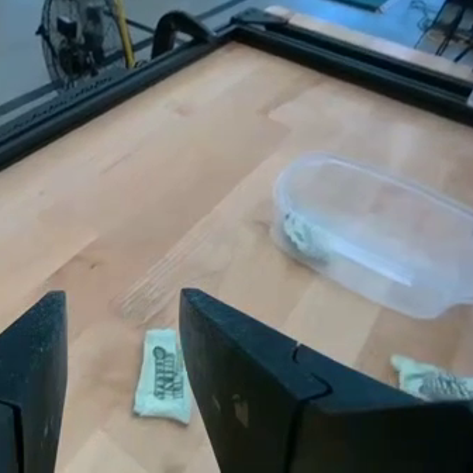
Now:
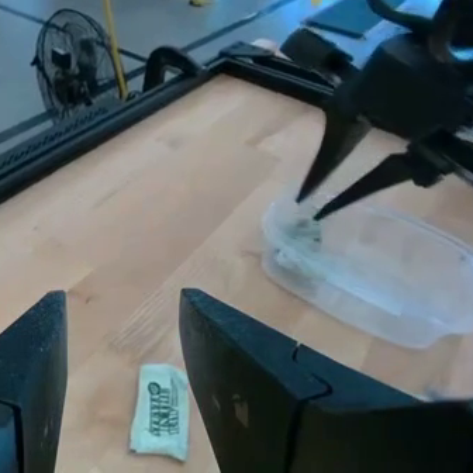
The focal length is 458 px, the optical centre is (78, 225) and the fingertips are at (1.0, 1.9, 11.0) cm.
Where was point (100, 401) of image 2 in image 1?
[104, 365]
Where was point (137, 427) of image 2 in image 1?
[141, 390]
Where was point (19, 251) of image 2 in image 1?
[22, 217]
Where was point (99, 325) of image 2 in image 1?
[104, 291]
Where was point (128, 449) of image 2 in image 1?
[132, 412]
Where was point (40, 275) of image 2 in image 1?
[44, 240]
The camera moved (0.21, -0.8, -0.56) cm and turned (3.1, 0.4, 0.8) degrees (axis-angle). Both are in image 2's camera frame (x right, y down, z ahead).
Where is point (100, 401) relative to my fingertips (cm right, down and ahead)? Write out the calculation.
Same point in image 1: (104, 365)
Lens distortion: small
With the camera's turn undone = (104, 365) rotated by (-3.1, -0.4, -0.8) degrees = (103, 392)
Disparity in y = 392 - 401 = -9 px, too small to triangulate
Depth by eye ≈ 27.9 cm
Right of the camera = (x - centre x) · depth / focal length = (100 - 78) · 27.9 / 458 = 1.3 cm
Down from the camera = (y - centre y) · depth / focal length = (401 - 225) · 27.9 / 458 = 10.7 cm
From the fingertips = (right, down, depth) - fingertips = (1.3, 10.7, 27.9) - (1.0, 1.9, 11.0) = (0.3, 8.8, 16.9) cm
Between the fingers? no
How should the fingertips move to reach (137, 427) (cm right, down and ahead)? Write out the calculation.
Same point in image 1: (141, 390)
Lens distortion: small
With the camera's turn undone = (141, 390) rotated by (-3.1, -0.4, -0.8) degrees = (142, 418)
Disparity in y = 418 - 427 = -9 px, too small to triangulate
Depth by eye ≈ 26.7 cm
Right of the camera = (x - centre x) · depth / focal length = (137 - 78) · 26.7 / 458 = 3.4 cm
Down from the camera = (y - centre y) · depth / focal length = (427 - 225) · 26.7 / 458 = 11.8 cm
From the fingertips = (right, down, depth) - fingertips = (3.4, 11.8, 26.7) - (1.0, 1.9, 11.0) = (2.4, 9.9, 15.7) cm
Between the fingers? no
